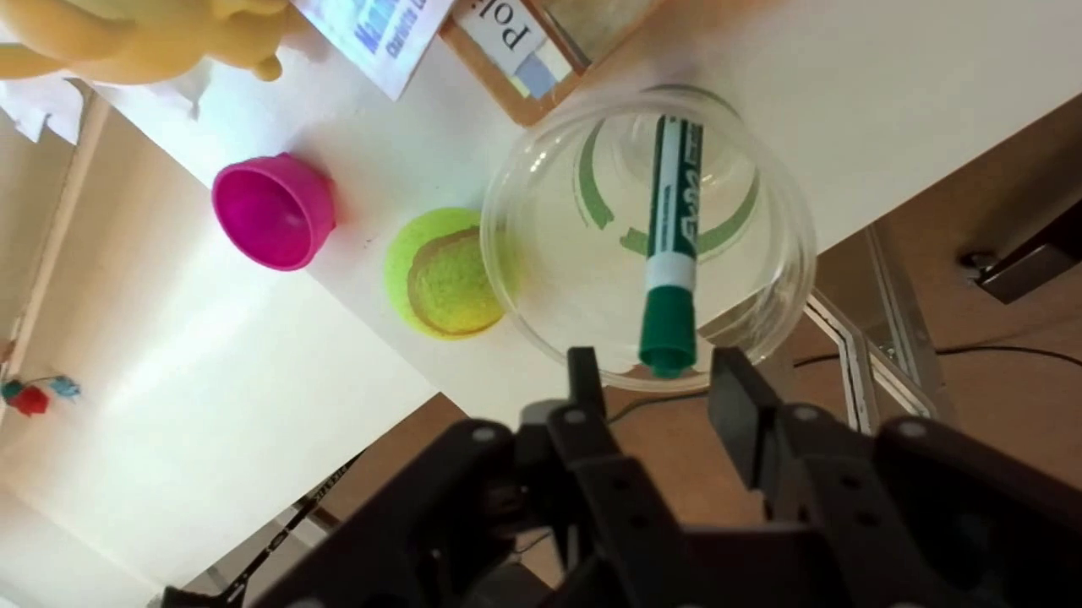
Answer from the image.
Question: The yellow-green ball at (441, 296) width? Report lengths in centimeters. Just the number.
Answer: 4.5

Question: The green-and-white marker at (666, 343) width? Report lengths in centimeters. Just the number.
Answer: 1.5

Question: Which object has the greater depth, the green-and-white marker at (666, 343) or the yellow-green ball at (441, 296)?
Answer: yellow-green ball

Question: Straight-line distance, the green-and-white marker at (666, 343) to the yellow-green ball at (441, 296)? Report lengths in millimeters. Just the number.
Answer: 123

